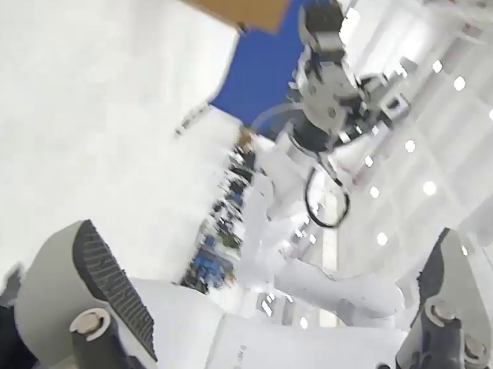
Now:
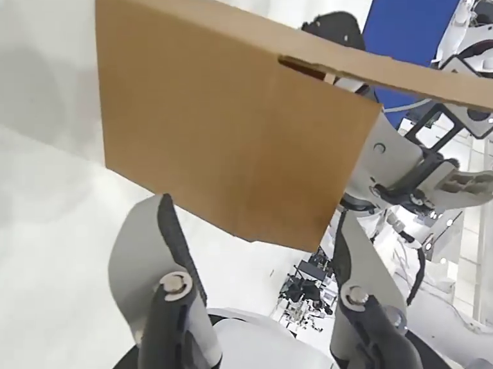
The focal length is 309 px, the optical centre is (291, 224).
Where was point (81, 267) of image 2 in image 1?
[8, 96]
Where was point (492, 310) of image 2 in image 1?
hidden
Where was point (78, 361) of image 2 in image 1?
out of view
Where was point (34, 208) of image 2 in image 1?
out of view
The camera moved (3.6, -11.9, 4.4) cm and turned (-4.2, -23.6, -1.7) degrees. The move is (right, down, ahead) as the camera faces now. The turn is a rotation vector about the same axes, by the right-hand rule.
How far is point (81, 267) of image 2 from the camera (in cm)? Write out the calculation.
Same point in image 1: (8, 96)
Lens distortion: too large to triangulate
Depth ≈ 17.2 cm
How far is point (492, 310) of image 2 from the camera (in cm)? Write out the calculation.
Same point in image 1: hidden, so can't triangulate
Depth ≈ 620.9 cm
